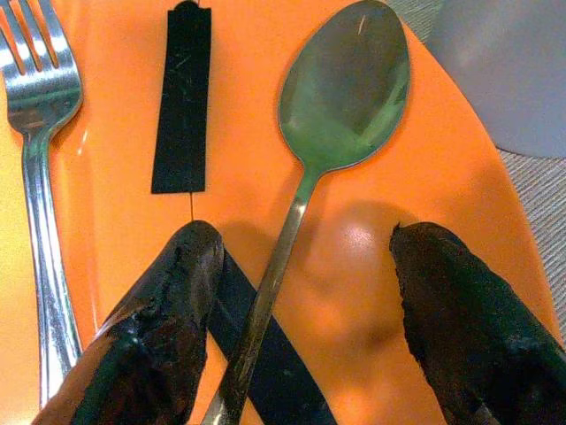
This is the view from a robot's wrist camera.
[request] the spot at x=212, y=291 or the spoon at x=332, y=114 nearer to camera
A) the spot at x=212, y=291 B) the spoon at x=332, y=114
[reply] A) the spot at x=212, y=291
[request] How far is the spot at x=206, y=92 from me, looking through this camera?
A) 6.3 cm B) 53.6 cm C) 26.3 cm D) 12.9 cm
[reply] D) 12.9 cm
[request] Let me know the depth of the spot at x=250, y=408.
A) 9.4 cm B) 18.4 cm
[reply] A) 9.4 cm
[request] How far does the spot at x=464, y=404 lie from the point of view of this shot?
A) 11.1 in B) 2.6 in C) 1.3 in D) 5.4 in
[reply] B) 2.6 in
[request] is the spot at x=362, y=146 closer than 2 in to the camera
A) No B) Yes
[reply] A) No
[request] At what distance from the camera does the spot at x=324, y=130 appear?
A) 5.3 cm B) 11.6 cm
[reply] B) 11.6 cm
